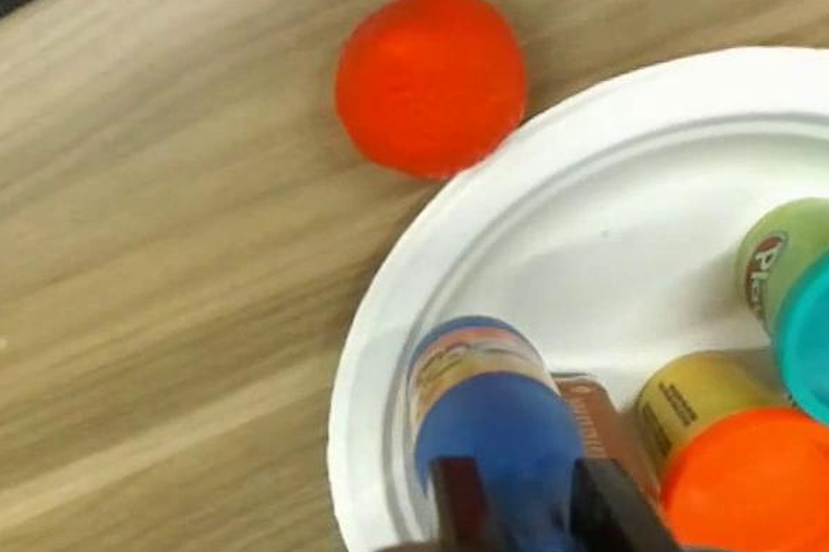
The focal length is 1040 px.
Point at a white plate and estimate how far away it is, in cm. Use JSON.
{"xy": [574, 239], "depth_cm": 29.1}
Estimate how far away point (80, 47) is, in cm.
27.1
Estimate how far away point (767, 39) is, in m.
0.27
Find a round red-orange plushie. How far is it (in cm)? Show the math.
Location: (429, 64)
Endpoints: (345, 126), (515, 41)
Size in the image = sqrt((515 - 345)**2 + (126 - 41)**2) = 190 px
Physical size ~ 4.4 cm
Depth = focal length * physical size / size in the image = 1040 * 4.4 / 190 = 24.1 cm
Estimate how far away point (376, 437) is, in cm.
30.3
